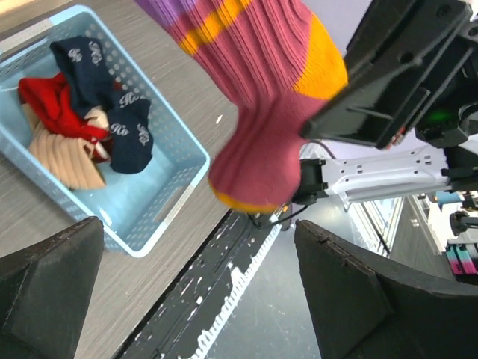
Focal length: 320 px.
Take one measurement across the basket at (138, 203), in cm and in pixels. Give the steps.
Real span ≈ 29.7 cm
Edge pixels: (3, 41), (181, 206)
Span in pixels = √((181 − 3)² + (206 − 41)²) = 243 px
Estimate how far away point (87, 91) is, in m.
0.417
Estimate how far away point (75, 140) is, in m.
0.399
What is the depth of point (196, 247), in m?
0.584
